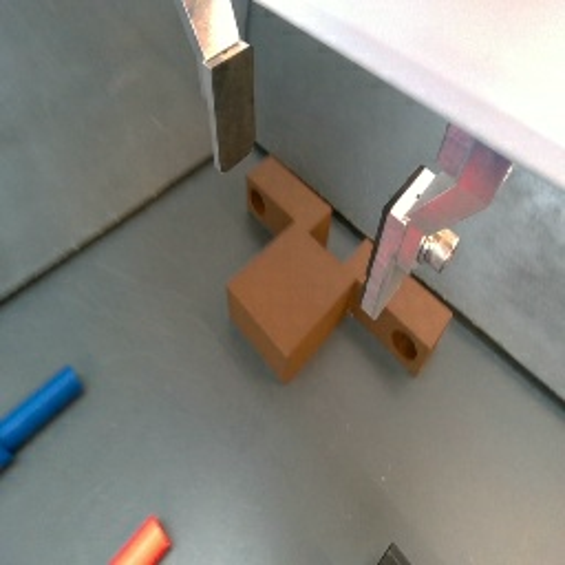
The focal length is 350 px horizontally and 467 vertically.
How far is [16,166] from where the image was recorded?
0.848ft

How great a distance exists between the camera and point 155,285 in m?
0.275

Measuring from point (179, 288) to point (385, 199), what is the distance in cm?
17.8

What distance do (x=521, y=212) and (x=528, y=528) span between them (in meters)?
0.153

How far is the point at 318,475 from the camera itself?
209mm

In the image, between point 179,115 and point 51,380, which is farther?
point 179,115

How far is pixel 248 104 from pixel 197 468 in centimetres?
15.9

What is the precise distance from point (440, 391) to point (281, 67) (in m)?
0.268

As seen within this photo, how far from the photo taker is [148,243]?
29.7 cm

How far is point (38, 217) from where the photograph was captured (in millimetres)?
267

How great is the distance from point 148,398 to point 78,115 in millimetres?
186

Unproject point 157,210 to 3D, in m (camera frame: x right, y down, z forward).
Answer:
(-0.108, -0.051, 0.317)

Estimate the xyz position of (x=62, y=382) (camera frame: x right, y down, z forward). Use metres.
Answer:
(-0.134, 0.046, 0.216)

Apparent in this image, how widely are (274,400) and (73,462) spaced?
0.127 meters

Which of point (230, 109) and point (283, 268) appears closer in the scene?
point (230, 109)

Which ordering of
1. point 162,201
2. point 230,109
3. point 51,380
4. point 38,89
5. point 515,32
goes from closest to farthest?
point 515,32 < point 230,109 < point 51,380 < point 38,89 < point 162,201

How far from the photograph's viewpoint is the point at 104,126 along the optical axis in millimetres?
292

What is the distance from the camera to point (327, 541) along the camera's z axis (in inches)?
7.56

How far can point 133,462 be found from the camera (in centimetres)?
21.0

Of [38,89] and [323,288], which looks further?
[38,89]

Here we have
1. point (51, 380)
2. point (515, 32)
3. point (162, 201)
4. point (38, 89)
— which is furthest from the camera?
point (162, 201)

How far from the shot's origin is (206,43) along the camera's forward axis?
0.146m

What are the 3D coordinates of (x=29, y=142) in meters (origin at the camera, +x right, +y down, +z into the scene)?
(-0.189, -0.082, 0.263)
